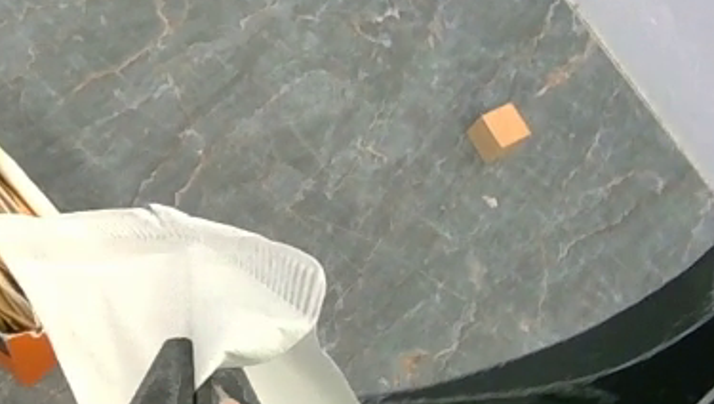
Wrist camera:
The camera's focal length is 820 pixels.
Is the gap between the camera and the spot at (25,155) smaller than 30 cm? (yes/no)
No.

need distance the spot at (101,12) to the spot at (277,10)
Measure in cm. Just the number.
11.9

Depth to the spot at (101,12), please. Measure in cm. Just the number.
53.3

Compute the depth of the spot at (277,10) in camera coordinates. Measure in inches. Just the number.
22.6

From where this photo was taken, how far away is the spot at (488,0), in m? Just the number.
0.627

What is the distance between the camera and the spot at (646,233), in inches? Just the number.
23.2

